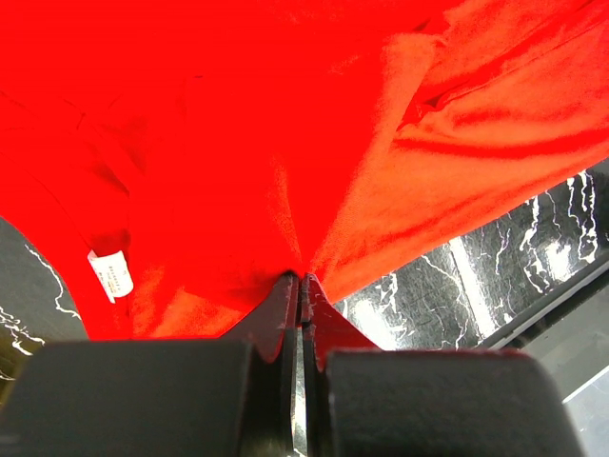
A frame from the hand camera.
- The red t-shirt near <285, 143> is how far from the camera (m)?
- 0.201 metres.
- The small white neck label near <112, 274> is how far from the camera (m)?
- 0.201 metres.
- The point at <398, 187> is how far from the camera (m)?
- 0.254 metres.
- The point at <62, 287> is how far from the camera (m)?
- 0.215 metres.
